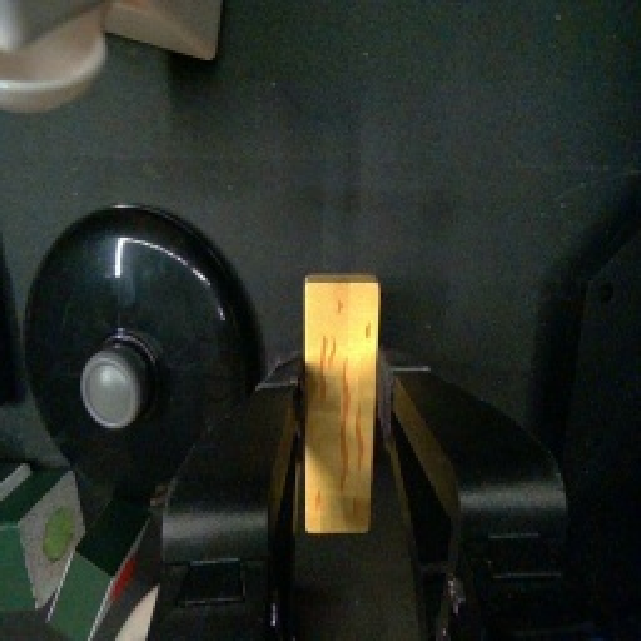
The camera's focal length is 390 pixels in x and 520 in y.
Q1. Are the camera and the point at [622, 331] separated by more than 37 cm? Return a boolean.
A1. False

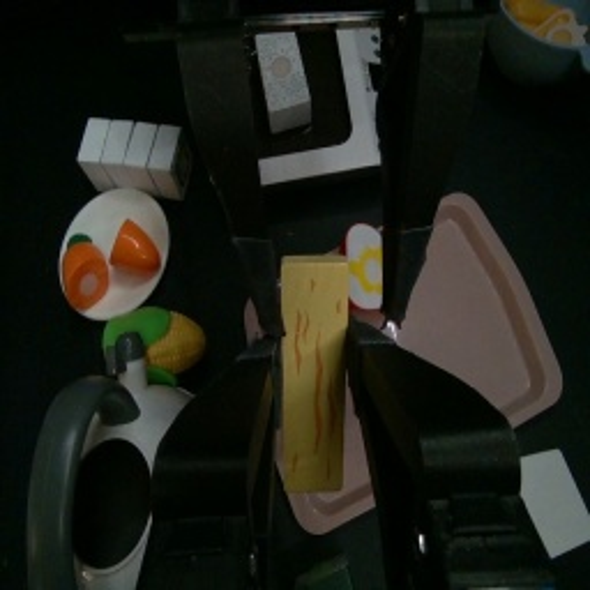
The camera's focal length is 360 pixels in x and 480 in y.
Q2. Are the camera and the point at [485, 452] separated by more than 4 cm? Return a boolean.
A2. True

